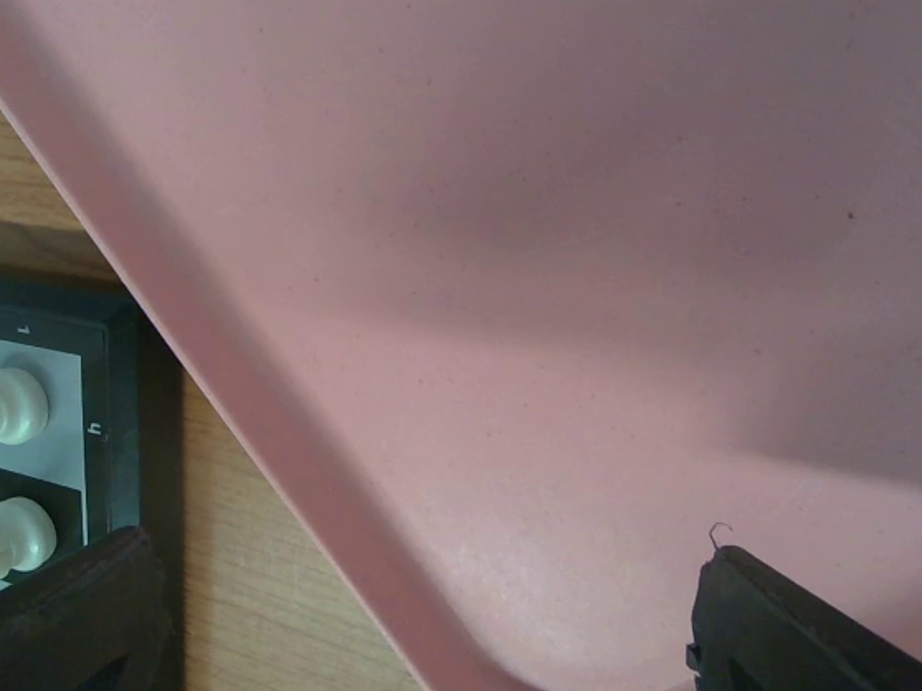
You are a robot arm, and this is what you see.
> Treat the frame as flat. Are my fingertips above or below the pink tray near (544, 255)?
below
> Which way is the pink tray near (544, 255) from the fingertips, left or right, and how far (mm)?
right by 20
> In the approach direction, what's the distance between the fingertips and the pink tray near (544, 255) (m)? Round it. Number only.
0.04
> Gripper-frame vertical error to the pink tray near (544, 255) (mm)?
up by 35
